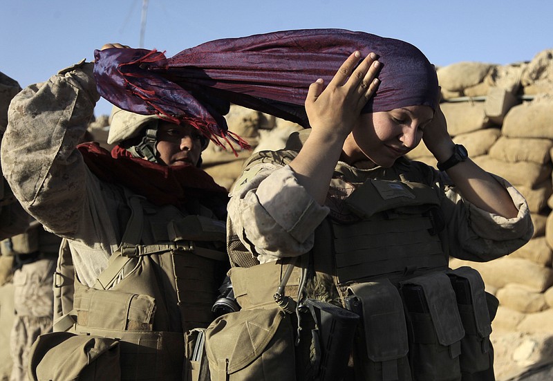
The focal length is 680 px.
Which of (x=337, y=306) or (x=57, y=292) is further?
(x=57, y=292)

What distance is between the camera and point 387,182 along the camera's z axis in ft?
7.42

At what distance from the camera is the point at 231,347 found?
6.68 ft

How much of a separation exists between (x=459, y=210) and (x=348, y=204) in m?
0.56

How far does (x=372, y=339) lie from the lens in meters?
2.05

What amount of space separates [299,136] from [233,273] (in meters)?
0.53

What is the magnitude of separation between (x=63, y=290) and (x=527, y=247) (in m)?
5.45

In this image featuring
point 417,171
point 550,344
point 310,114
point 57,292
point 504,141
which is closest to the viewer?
point 310,114

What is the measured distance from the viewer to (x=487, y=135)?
7.68 m

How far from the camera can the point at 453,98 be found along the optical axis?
26.5ft

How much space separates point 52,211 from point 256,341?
94cm

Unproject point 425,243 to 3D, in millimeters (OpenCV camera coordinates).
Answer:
(513, 183, 2332)

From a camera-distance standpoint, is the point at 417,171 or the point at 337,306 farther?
the point at 417,171

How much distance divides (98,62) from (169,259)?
2.75 feet

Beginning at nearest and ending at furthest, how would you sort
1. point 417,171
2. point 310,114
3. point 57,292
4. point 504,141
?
point 310,114 < point 417,171 < point 57,292 < point 504,141

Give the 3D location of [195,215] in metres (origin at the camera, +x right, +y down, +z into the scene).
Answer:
(-0.36, 0.11, 3.01)

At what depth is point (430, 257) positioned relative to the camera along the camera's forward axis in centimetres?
235

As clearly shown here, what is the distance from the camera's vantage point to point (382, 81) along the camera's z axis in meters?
2.07

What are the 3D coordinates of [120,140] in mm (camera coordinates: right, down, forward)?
(-771, -250, 3348)

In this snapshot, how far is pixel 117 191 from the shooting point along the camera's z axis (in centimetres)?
296

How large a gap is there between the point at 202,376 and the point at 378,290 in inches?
26.7

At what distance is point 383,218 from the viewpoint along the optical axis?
224 cm

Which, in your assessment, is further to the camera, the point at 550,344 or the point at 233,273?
the point at 550,344
